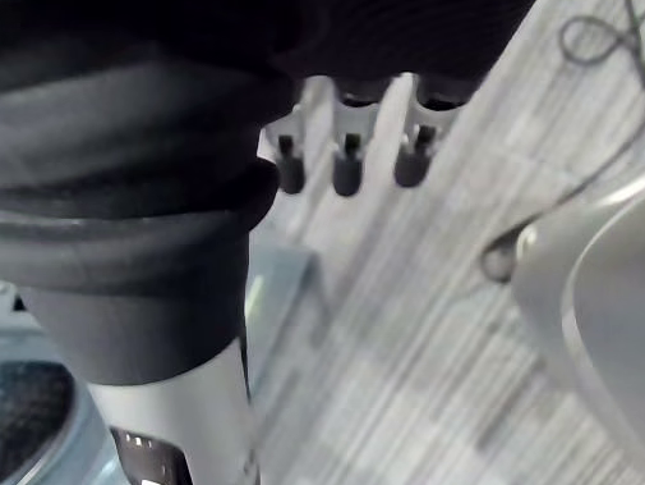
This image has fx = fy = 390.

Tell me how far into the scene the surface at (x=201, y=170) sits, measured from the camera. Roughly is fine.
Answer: 5 centimetres
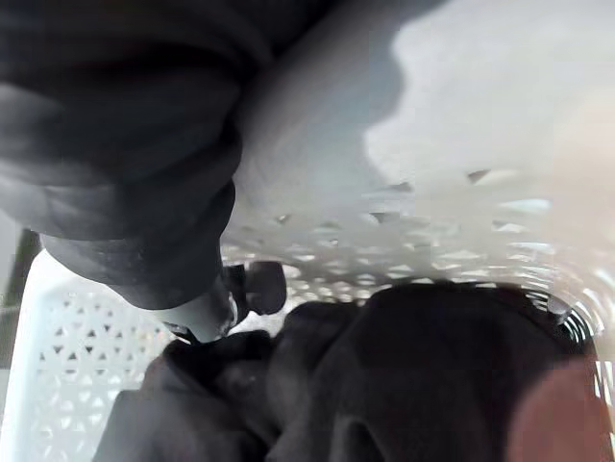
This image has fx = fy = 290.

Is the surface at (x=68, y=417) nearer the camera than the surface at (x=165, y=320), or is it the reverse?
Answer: the surface at (x=165, y=320)
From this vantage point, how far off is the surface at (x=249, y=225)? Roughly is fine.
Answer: 10 centimetres
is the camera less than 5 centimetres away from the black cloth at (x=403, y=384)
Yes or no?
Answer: no
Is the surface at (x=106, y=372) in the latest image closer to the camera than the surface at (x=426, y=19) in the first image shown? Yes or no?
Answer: no
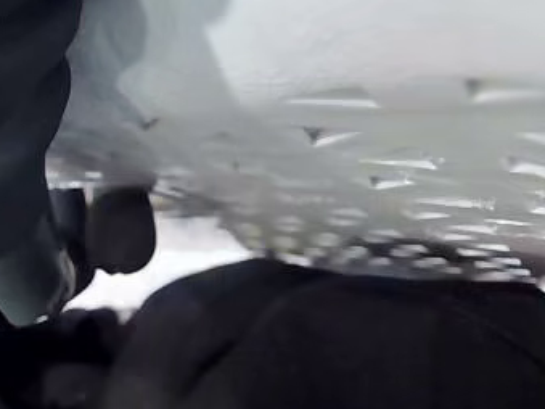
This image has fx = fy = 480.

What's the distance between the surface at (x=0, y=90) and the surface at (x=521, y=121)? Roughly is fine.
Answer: 7 centimetres
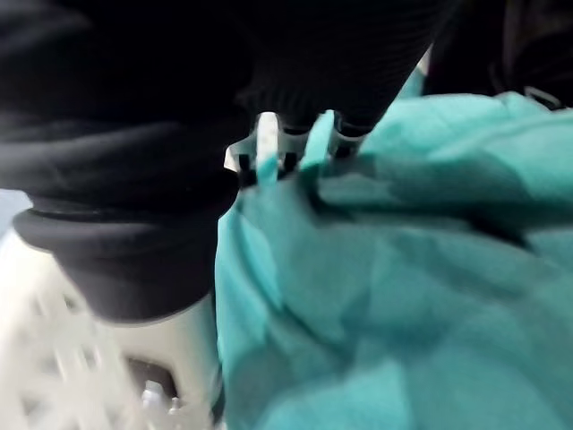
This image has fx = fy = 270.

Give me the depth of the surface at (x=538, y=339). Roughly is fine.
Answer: 9 centimetres
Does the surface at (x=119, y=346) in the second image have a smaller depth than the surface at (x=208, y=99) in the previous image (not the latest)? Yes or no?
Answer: no
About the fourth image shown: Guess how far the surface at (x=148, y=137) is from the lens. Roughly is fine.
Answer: 4 centimetres
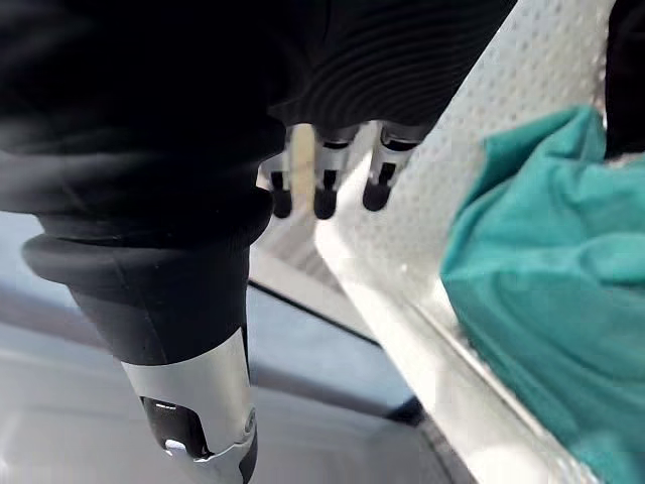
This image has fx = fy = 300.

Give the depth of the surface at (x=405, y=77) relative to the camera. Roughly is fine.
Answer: 6 centimetres
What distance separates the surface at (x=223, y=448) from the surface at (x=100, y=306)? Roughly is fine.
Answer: 5 centimetres
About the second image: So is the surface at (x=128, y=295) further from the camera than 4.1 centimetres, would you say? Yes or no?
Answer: yes
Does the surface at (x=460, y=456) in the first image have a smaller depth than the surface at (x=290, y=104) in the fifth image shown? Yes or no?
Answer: no
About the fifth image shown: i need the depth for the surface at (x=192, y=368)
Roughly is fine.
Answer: 6 centimetres
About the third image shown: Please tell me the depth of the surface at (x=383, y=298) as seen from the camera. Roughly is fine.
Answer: 13 centimetres
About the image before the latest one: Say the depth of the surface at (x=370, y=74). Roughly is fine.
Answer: 6 centimetres
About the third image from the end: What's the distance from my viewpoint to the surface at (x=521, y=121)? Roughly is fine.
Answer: 8 centimetres
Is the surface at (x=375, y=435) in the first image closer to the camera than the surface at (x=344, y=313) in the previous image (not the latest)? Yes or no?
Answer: no
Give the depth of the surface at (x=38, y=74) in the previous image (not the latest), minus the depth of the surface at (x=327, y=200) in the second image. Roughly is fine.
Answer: -5 centimetres
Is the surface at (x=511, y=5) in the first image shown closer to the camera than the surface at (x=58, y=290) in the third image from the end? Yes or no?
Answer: yes
